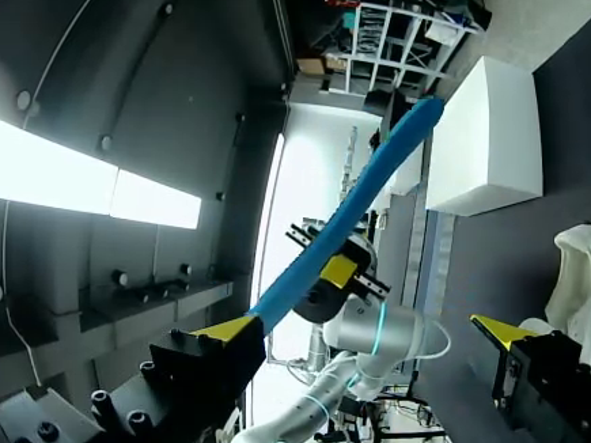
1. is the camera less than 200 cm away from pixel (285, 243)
nope
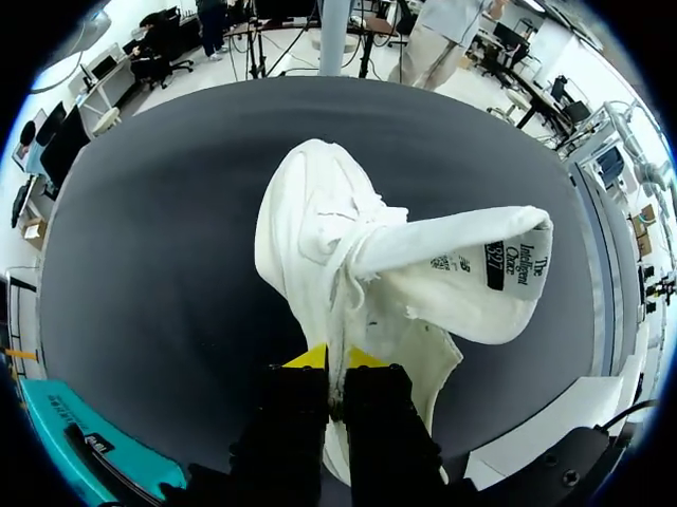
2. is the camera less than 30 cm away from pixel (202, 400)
yep
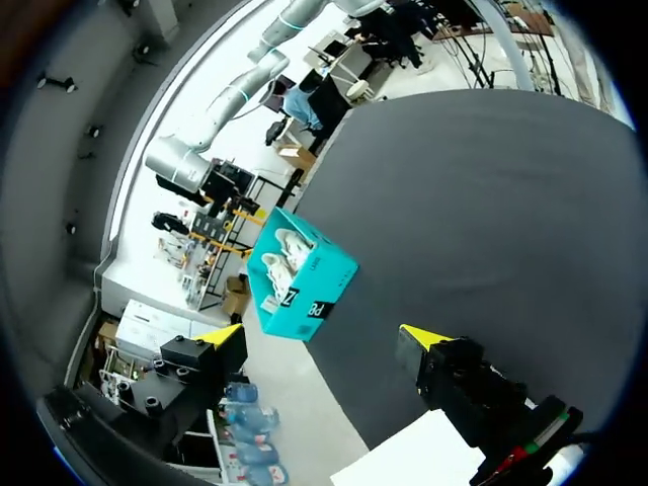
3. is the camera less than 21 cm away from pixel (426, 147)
nope
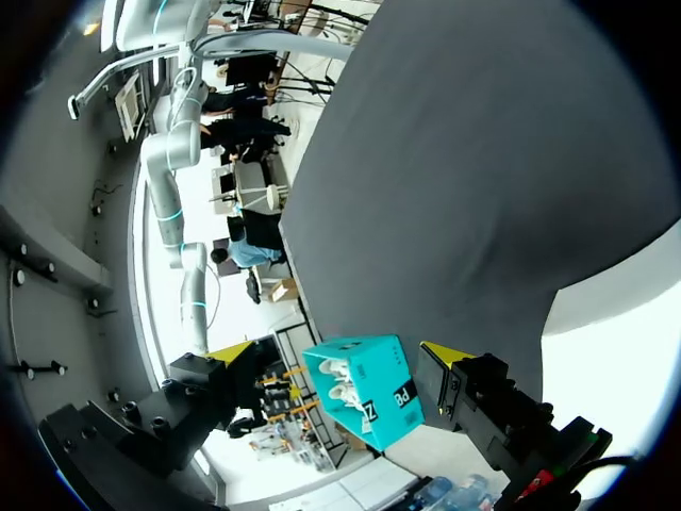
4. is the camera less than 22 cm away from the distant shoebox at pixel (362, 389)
nope
